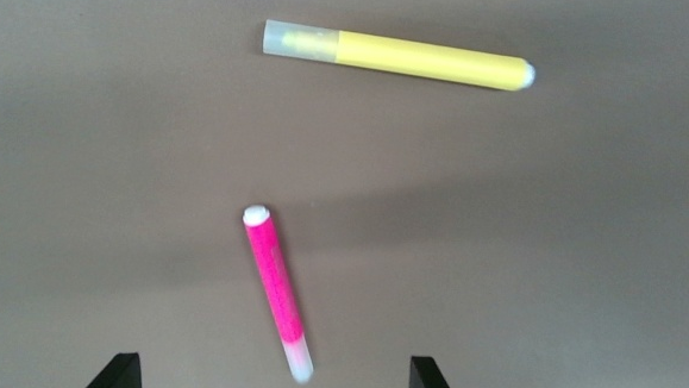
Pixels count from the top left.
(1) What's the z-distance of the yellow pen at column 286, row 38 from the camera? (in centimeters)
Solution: 22
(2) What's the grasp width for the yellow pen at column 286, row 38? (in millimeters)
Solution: 15
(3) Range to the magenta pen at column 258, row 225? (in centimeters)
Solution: 26
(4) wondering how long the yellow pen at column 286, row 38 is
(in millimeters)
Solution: 132
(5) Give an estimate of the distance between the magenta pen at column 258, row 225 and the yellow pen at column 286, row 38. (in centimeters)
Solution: 10
